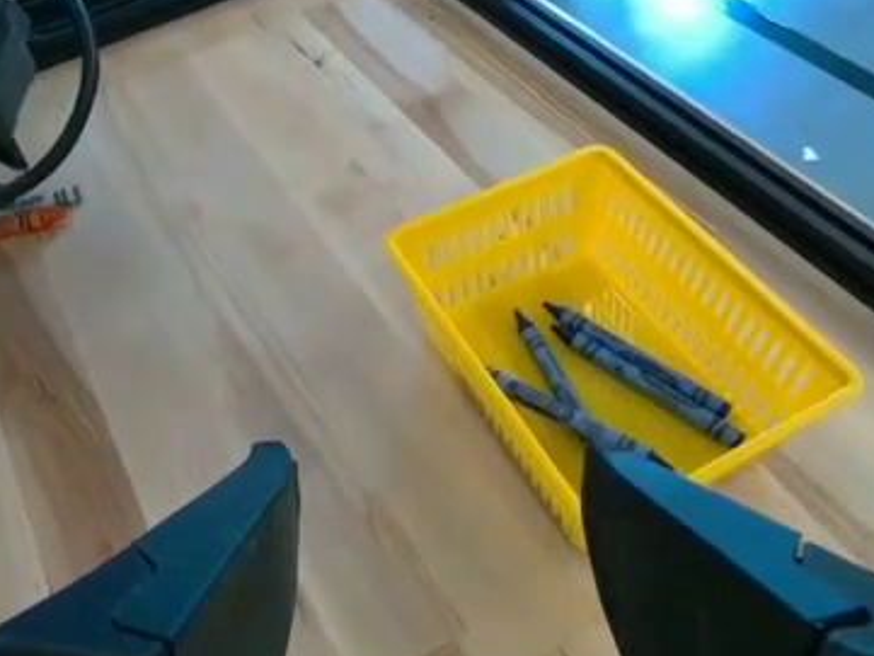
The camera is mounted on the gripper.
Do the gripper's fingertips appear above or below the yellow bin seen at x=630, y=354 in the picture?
The gripper's fingertips appear below the yellow bin seen at x=630, y=354 in the picture.

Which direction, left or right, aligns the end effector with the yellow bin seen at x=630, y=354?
To grasp the yellow bin seen at x=630, y=354, the jaws have to slide right.

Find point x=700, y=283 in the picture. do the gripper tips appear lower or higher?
The gripper tips are lower in the picture.

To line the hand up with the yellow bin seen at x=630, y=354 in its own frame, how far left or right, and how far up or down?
Aligning the claw with the yellow bin seen at x=630, y=354 in the gripper's frame takes 0.097m right and 0.068m down.

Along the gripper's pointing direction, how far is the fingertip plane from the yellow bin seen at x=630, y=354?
In the gripper's forward direction, the gap from the tips to the yellow bin seen at x=630, y=354 measures 0.218m.

